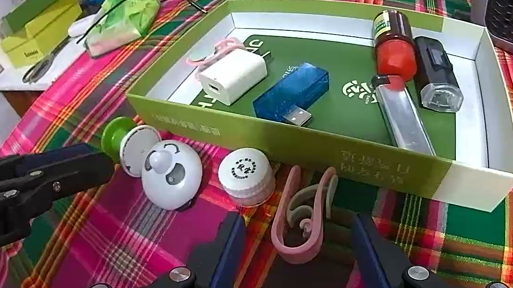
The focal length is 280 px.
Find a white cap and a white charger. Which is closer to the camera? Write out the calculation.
White cap: pixel (246, 178), depth ~ 13.7 cm
White charger: pixel (232, 77), depth ~ 18.5 cm
Comparison: 13.7 < 18.5
Closer: white cap
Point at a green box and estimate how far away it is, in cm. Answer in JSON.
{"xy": [288, 141], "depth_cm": 14.0}
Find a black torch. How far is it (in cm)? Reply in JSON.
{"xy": [436, 72], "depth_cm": 16.4}
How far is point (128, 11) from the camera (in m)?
0.302
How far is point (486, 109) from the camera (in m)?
0.162
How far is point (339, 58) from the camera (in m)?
0.215
